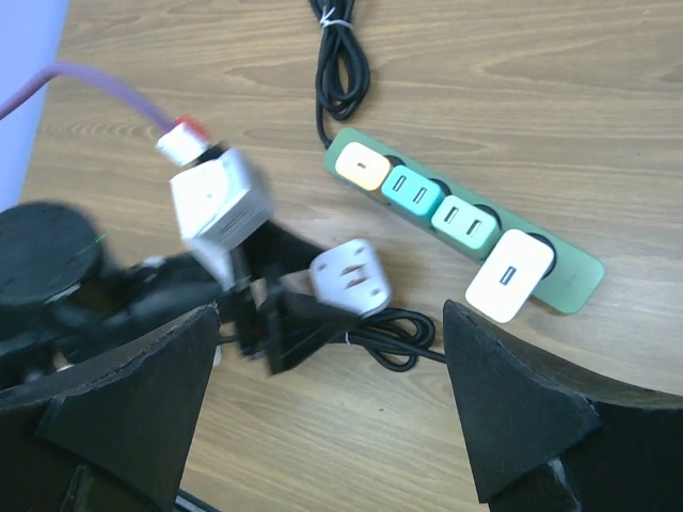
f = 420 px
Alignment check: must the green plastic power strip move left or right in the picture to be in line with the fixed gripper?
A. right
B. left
B. left
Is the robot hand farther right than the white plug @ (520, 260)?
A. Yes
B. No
B. No
